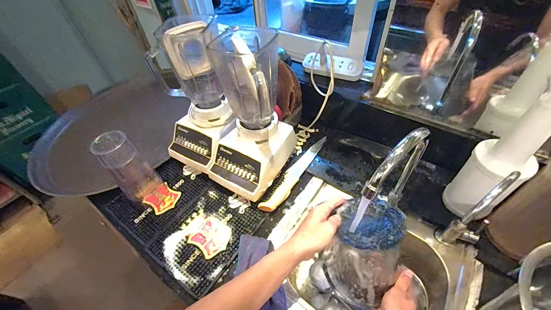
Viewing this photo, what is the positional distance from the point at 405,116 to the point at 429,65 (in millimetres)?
323

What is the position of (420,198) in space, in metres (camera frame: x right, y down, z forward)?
(0.367, 0.111, 0.616)

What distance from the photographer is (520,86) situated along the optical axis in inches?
20.34

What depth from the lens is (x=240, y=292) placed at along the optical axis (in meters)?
0.355

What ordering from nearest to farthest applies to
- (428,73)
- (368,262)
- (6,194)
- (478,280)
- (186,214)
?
(368,262) < (478,280) < (186,214) < (428,73) < (6,194)

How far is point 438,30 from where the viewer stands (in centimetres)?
95.4

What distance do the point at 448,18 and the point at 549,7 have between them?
0.331 meters

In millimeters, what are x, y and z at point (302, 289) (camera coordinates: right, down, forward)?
(69, 341, 618)

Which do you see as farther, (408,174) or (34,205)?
(34,205)

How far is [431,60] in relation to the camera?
806 millimetres

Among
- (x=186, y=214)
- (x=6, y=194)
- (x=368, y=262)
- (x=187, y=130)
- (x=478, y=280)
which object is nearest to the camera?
(x=368, y=262)

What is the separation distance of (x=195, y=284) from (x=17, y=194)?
2321 mm

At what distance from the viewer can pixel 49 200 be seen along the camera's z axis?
2081 millimetres

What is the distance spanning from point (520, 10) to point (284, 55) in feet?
2.918

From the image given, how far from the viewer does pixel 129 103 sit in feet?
3.886

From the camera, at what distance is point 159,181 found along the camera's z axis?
71.0cm

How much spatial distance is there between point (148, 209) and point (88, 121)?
62.2 cm

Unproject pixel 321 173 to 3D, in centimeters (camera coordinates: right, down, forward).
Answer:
(12.7, 5.1, 67.8)

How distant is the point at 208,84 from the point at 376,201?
468 millimetres

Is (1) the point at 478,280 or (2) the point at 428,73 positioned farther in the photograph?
(2) the point at 428,73

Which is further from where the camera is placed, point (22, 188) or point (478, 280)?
point (22, 188)

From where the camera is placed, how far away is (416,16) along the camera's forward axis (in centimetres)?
168.2

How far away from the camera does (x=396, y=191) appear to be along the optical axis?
1.744 ft
